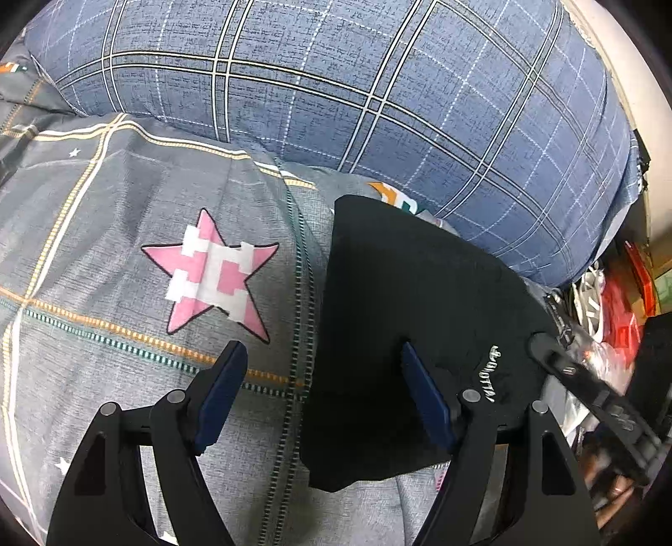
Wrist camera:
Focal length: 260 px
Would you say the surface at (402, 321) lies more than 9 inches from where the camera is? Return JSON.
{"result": false}
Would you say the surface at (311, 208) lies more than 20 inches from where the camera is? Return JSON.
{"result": false}
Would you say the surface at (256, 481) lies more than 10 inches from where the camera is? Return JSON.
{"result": false}
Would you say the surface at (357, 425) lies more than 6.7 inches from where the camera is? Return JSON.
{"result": false}
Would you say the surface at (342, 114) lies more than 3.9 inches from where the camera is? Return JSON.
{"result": true}
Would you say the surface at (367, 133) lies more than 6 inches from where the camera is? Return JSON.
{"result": true}
